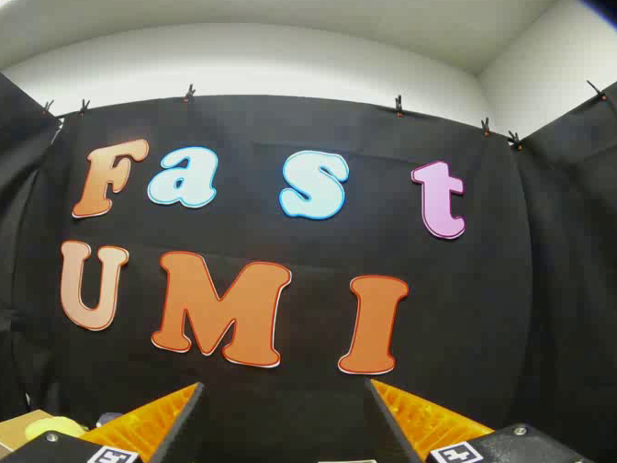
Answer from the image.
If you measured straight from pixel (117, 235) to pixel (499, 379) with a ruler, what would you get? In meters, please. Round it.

1.26

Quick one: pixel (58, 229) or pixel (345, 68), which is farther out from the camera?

pixel (345, 68)

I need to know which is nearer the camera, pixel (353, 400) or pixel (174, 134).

pixel (353, 400)

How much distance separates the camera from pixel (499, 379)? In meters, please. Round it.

0.67

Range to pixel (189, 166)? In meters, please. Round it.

0.83

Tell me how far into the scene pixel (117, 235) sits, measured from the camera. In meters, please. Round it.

0.77

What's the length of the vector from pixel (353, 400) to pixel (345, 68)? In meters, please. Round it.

1.45

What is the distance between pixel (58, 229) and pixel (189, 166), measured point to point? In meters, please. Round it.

0.54

